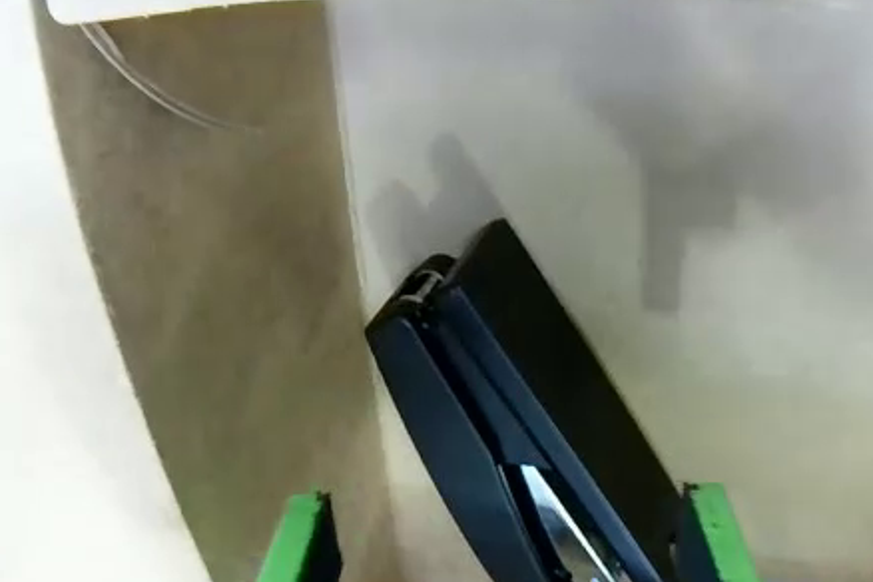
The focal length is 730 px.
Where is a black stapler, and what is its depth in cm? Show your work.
Location: (555, 487)
Edge pixels: (449, 508), (623, 402)
Apparent size = sqrt((623 - 449)^2 + (508 - 402)^2) = 204 px
Actual size ≈ 5.4 cm
Distance = focal length * actual size / apparent size = 730 * 5.4 / 204 = 19.3 cm
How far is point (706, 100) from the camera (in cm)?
14.3
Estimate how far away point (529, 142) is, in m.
0.159
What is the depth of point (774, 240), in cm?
15.5
